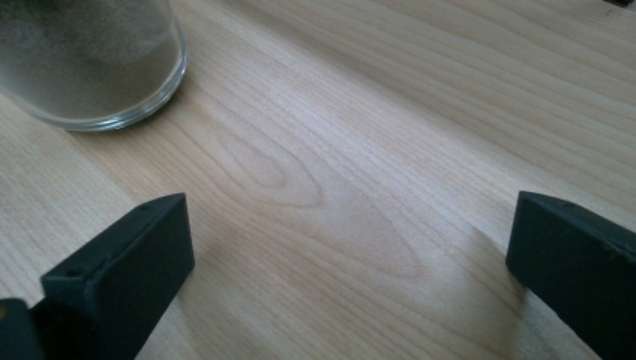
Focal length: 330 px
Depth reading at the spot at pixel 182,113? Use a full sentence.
The spot at pixel 182,113 sits 15.9 cm from the camera.
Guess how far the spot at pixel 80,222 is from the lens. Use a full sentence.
The image puts the spot at pixel 80,222 at a depth of 13.4 cm.
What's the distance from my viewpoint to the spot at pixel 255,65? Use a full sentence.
Looking through the camera, the spot at pixel 255,65 is about 17.3 cm away.
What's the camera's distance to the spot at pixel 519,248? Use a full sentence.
Seen from the camera, the spot at pixel 519,248 lies at a depth of 9.1 cm.
